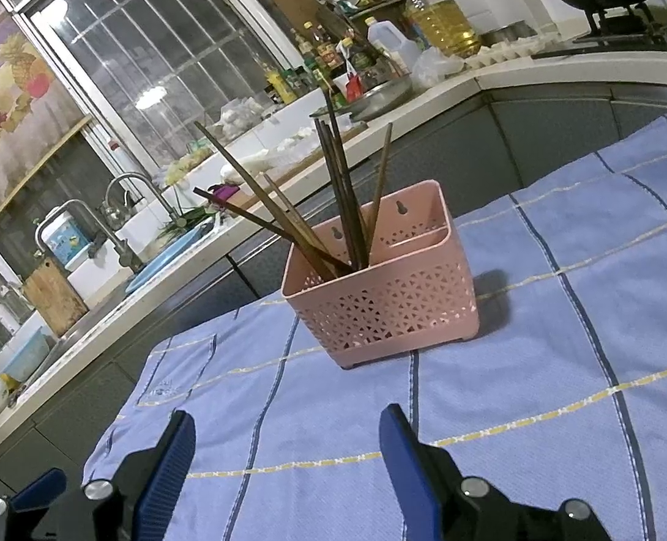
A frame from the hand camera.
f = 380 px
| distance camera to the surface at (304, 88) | 124.5 centimetres. |
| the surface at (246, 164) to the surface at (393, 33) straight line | 64.7 centimetres. |
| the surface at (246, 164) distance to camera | 113.5 centimetres. |
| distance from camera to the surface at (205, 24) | 126.1 centimetres. |
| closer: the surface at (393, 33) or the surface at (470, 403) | The surface at (470, 403). |
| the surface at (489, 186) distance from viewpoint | 91.5 centimetres. |
